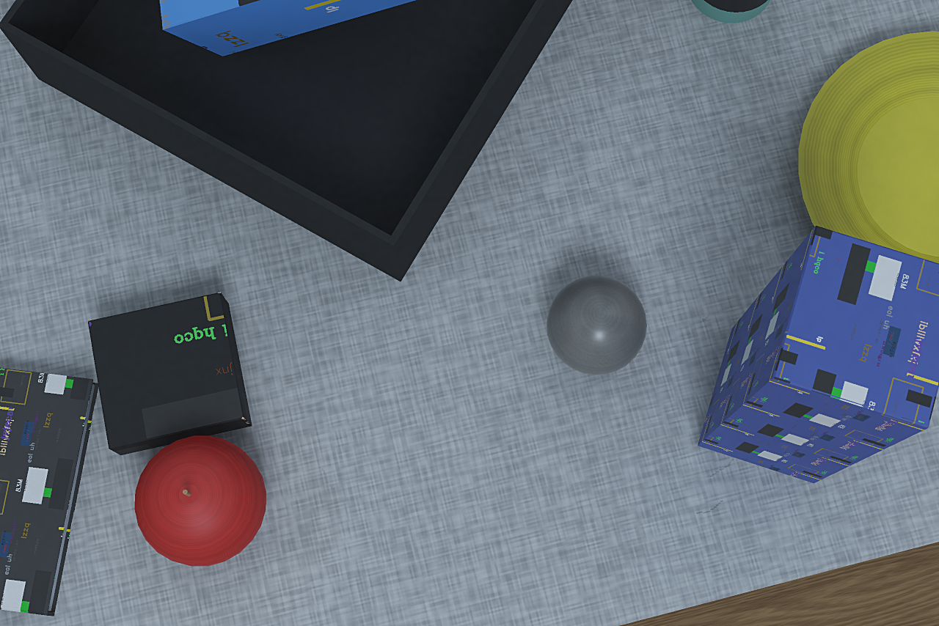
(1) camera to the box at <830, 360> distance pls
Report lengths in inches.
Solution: 23.3
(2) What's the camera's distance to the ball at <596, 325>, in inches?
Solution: 29.4
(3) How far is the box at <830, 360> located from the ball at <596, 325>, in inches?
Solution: 7.0
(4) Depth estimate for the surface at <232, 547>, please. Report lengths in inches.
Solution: 28.7
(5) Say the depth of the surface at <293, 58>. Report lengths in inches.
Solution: 33.2
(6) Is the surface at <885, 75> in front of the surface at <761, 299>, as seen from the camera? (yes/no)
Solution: no
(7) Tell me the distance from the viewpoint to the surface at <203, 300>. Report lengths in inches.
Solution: 30.7
